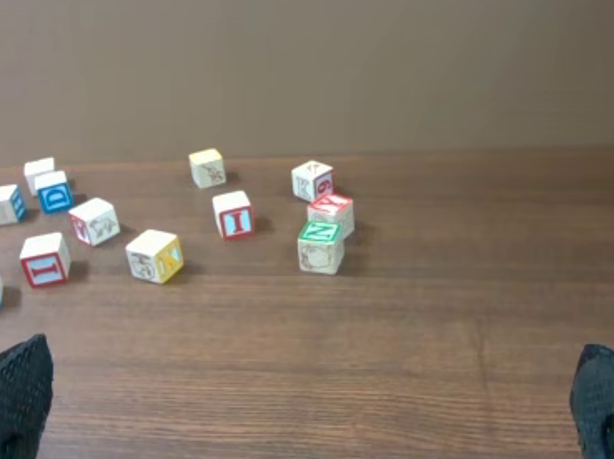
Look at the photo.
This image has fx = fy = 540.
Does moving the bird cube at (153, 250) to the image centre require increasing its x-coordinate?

yes

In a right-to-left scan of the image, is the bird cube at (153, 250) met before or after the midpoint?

after

